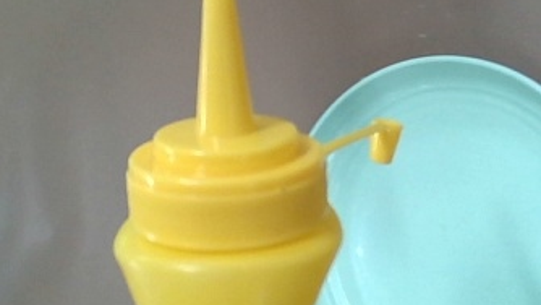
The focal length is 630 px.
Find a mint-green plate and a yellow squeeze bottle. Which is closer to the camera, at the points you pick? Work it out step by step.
Mint-green plate: pixel (480, 287), depth ~ 33.0 cm
Yellow squeeze bottle: pixel (227, 242), depth ~ 10.6 cm
Compare the depths: 10.6 < 33.0
Answer: yellow squeeze bottle
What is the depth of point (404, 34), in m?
0.38
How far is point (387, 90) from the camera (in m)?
0.36
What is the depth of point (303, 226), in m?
0.11
